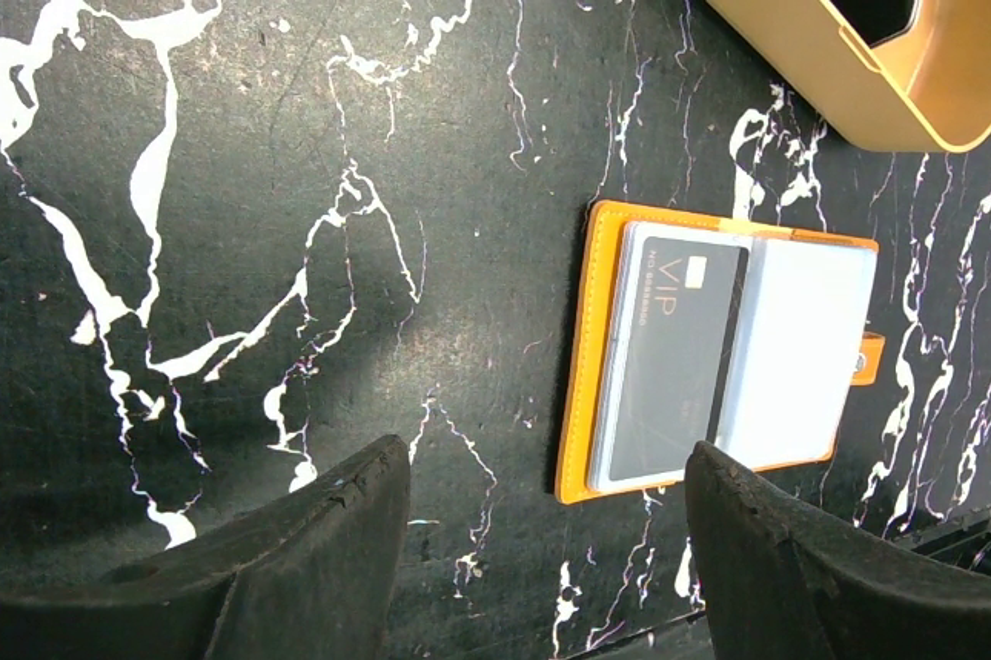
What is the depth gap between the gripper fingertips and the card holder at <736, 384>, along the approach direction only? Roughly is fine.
Roughly 8 cm.
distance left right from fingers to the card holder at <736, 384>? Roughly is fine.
Roughly 7 cm right for the card holder at <736, 384>.
